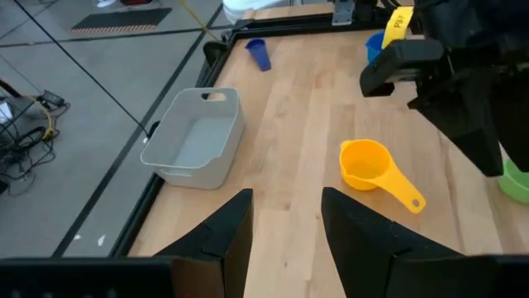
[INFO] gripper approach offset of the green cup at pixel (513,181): 8.6in
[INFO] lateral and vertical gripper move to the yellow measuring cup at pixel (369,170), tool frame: 6.1in right, 4.6in down
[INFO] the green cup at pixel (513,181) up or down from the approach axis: down
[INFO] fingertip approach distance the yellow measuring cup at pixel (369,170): 11.7in
